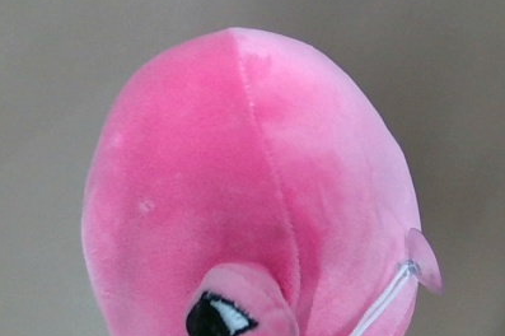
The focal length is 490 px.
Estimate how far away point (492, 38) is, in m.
0.523
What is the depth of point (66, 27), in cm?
46.9
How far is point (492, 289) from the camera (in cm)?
67.4
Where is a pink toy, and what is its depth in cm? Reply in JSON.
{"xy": [249, 220], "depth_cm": 13.3}
